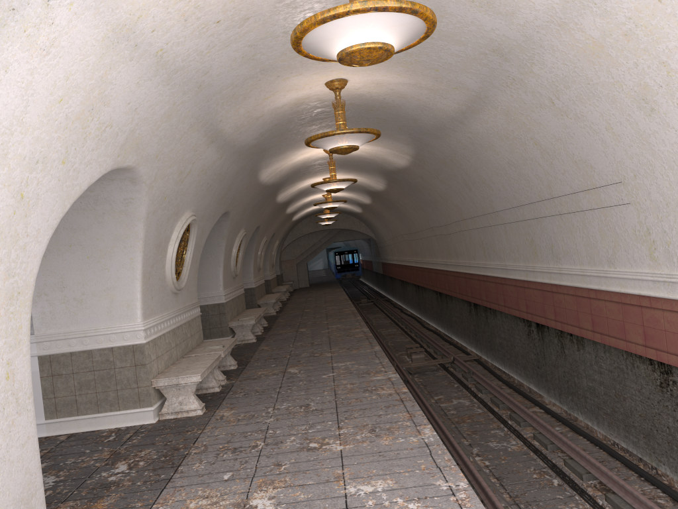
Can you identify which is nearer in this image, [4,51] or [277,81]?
[4,51]

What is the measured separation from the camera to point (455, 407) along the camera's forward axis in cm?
1030

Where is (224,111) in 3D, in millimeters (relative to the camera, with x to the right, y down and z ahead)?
(-1348, -1682, 6890)

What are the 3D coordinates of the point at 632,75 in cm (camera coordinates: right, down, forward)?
(242, -147, 484)

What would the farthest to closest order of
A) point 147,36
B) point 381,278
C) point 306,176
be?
point 381,278
point 306,176
point 147,36

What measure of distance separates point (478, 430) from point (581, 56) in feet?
19.1

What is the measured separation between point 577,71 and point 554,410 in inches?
222

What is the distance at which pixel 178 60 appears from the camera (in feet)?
16.2

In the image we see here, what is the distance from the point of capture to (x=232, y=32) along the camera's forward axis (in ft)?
16.7

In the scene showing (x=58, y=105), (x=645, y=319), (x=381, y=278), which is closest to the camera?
(x=58, y=105)

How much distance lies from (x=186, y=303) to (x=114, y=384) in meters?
2.54

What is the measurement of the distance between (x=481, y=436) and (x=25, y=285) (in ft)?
21.8

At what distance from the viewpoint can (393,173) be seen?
48.0ft

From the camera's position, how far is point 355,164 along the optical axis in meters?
14.9

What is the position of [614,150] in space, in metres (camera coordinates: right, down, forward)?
(2.74, -1.03, 5.85)

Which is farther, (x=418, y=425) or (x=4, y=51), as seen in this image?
(x=418, y=425)

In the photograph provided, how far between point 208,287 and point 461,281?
19.8 feet

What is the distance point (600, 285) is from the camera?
7.12 m

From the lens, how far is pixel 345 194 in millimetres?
22258

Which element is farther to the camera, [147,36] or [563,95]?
[563,95]

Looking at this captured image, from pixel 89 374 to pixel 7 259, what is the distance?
349 cm

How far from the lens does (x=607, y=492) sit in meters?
6.13

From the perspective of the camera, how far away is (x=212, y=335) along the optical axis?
13123mm
